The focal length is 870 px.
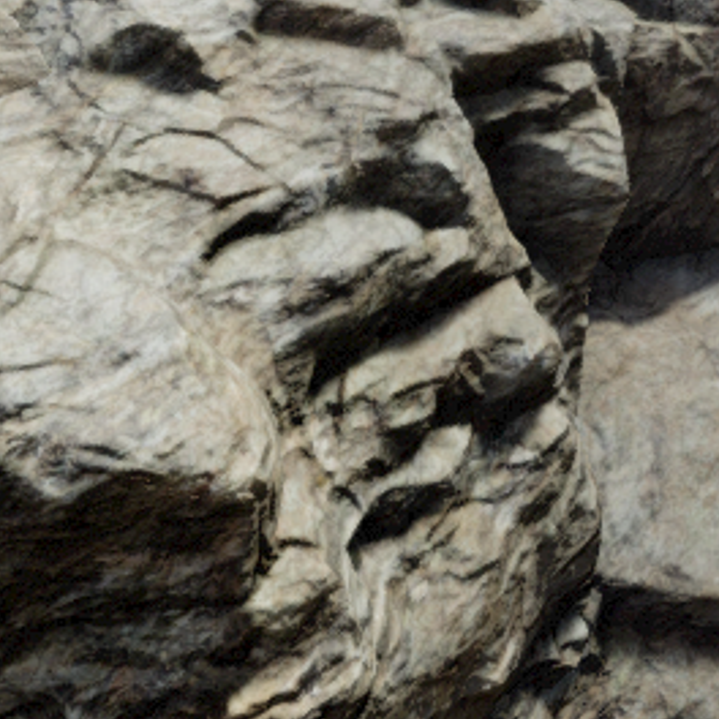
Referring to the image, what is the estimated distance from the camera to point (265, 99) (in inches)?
169

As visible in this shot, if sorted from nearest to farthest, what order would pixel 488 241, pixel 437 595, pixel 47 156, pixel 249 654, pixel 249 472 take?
pixel 249 472, pixel 249 654, pixel 47 156, pixel 437 595, pixel 488 241

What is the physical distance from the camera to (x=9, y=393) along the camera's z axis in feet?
10.0

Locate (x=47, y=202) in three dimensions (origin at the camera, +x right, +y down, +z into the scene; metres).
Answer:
(-1.25, -0.66, 3.63)

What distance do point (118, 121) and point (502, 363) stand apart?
7.30 ft

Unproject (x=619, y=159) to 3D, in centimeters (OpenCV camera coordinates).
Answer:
(172, -132, 545)

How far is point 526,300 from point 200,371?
2.14m

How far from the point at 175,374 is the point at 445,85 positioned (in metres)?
2.40

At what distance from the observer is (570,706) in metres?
5.38

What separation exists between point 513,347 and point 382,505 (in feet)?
3.49

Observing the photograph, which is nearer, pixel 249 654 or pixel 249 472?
pixel 249 472

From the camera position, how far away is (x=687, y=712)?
549 centimetres

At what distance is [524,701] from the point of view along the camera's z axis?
5.14 m

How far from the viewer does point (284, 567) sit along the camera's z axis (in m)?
3.57

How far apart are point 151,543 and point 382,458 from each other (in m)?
1.23

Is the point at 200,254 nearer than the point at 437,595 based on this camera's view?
Yes

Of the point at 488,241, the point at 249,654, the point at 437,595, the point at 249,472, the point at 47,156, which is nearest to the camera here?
the point at 249,472

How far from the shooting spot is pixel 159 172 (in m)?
3.92

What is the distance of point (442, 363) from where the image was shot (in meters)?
4.37

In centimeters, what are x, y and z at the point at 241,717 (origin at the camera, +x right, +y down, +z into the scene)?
(-40, 124, 349)

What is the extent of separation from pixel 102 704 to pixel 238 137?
234cm

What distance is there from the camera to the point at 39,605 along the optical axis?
334cm

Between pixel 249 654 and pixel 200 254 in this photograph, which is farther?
pixel 200 254
